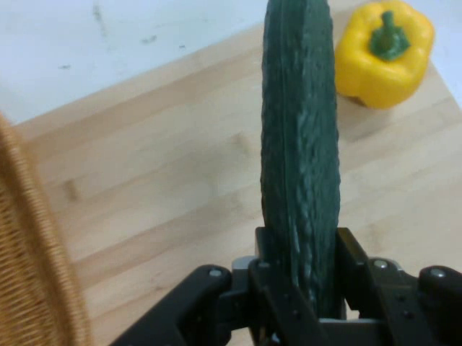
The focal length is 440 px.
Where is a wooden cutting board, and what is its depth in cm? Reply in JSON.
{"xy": [148, 162], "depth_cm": 38.3}
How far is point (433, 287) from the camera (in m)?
0.131
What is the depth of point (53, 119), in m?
0.396
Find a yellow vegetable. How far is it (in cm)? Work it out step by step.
Location: (384, 48)
Edges: (343, 35), (424, 71)
Size in pixels = sqrt((424 - 343)^2 + (71 - 35)^2) = 89 px
Real size ≈ 6.9 cm
Distance = focal length * real size / size in pixels = 440 * 6.9 / 89 = 34.1 cm
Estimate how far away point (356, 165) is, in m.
0.377
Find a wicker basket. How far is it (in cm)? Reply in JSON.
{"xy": [42, 313], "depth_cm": 34.7}
